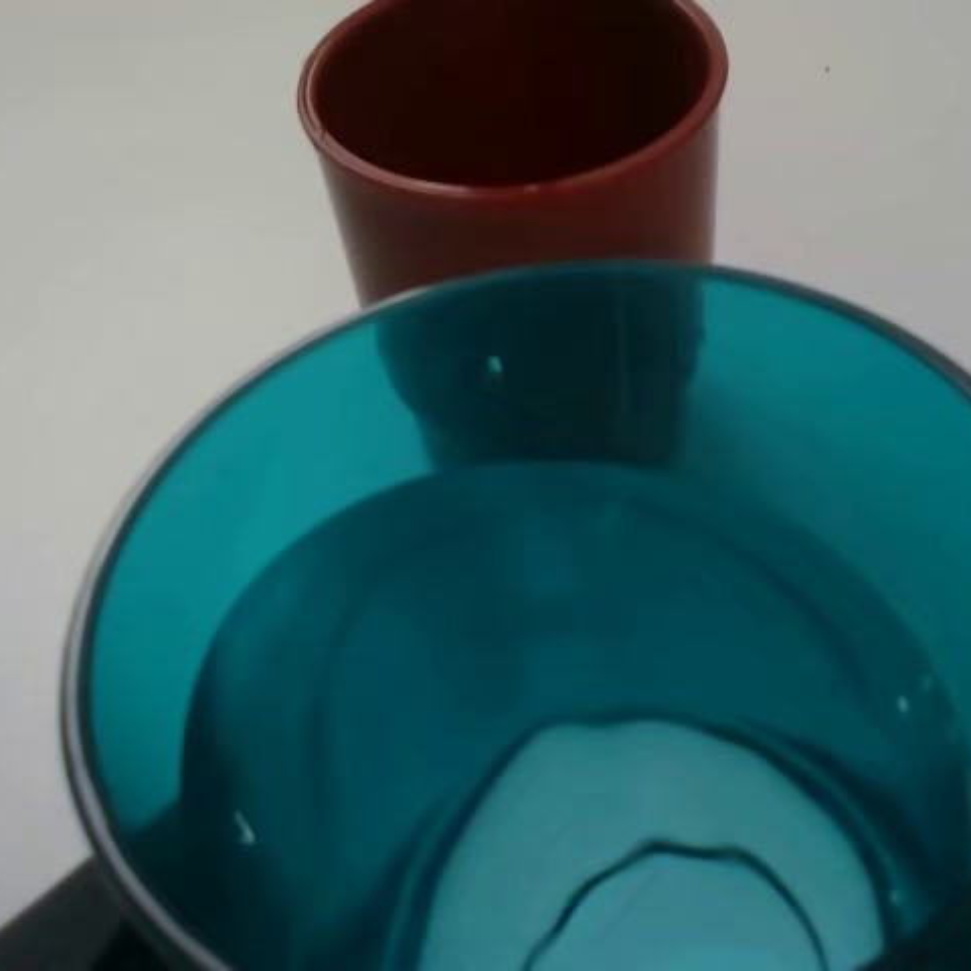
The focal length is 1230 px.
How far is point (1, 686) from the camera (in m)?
0.272
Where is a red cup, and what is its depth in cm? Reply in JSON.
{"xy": [488, 132], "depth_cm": 29.4}
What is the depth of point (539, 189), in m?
0.214
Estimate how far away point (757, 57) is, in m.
0.391
